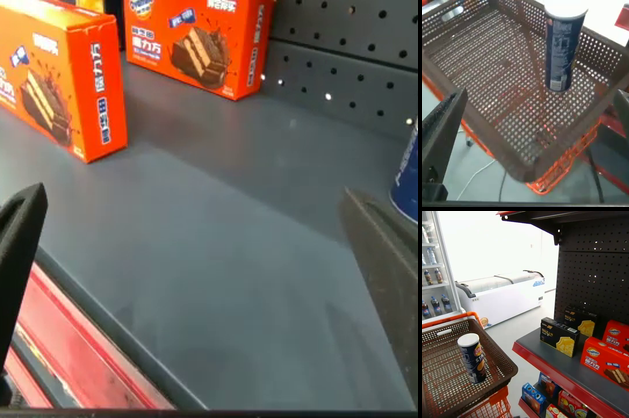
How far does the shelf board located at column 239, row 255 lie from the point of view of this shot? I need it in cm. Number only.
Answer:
24.0
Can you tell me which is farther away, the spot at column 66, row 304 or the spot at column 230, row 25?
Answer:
spot at column 230, row 25
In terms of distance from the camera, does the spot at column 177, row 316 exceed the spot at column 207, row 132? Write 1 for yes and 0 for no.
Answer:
0
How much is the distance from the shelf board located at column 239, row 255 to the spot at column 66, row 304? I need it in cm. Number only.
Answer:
10.7
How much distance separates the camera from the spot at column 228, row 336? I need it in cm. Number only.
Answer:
19.8
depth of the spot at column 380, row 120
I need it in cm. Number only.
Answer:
37.7
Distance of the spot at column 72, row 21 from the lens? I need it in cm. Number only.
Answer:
25.4
